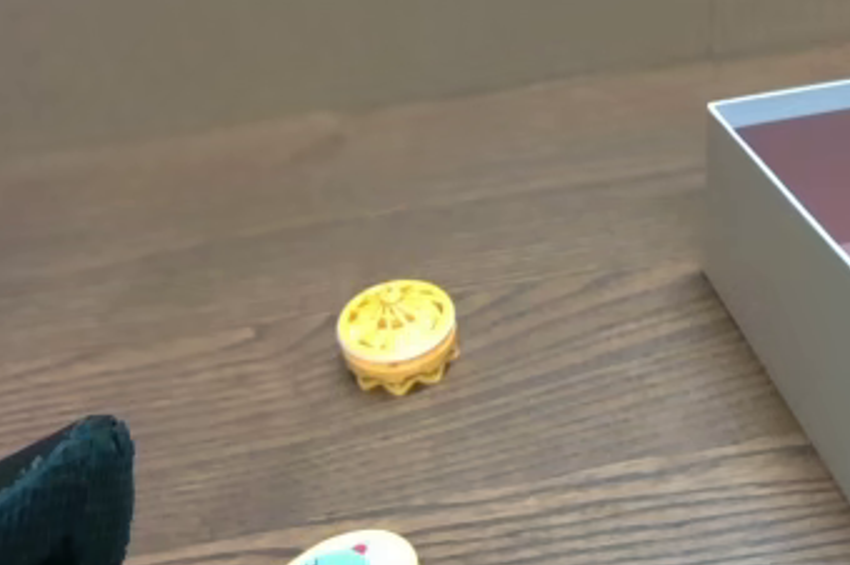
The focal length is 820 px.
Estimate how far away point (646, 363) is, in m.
0.348
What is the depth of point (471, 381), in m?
0.348
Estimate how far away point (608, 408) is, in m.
0.327
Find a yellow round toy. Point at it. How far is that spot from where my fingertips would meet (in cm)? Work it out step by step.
Where the fingertips would meet: pixel (524, 460), depth ≈ 9.5 cm
Yellow round toy: pixel (398, 321), depth ≈ 34.8 cm
Ahead = object depth - fingertip depth = 34.8 - 9.5 = 25.3 cm
Right of the fingertips ≈ -5.6 cm
Down from the fingertips ≈ 3.0 cm
Straight-line distance = √(ahead² + right² + down²) = √(25.3² + (-5.6)² + 3.0²) = 26.1 cm
